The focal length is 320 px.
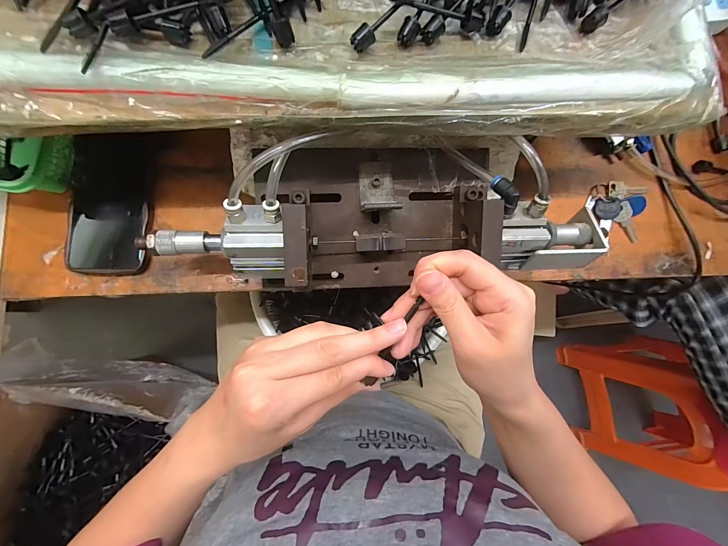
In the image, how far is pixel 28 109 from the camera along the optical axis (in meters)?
0.230

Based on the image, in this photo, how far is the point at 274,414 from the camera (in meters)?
0.170

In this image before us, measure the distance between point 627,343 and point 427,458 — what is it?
1.341 m

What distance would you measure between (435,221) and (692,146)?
0.401 m

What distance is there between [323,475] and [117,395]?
0.540 m

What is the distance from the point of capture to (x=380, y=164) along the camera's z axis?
12.95 inches

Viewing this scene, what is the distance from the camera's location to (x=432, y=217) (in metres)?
0.345

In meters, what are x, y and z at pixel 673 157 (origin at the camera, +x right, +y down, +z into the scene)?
(0.418, -0.155, 0.427)

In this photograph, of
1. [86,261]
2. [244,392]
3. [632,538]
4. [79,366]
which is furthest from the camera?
[79,366]

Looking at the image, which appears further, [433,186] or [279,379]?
[433,186]

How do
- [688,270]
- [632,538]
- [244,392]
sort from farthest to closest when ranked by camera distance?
1. [688,270]
2. [632,538]
3. [244,392]

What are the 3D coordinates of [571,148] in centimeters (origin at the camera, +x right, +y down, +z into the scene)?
(27.3, -16.4, 41.7)

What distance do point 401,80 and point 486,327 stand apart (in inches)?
7.58

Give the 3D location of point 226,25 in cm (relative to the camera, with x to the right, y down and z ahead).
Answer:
(-10.4, -18.9, 24.1)

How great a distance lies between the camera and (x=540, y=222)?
302 millimetres

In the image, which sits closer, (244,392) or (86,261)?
(244,392)

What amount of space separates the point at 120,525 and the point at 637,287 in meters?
0.821

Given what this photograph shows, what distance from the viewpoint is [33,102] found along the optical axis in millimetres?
229

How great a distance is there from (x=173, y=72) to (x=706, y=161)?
2.062 ft

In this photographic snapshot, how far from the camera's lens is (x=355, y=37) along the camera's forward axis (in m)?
0.245

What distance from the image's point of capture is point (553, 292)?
95.4cm

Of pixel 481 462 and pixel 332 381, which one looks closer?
pixel 332 381

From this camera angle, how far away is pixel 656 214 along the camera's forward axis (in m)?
0.421
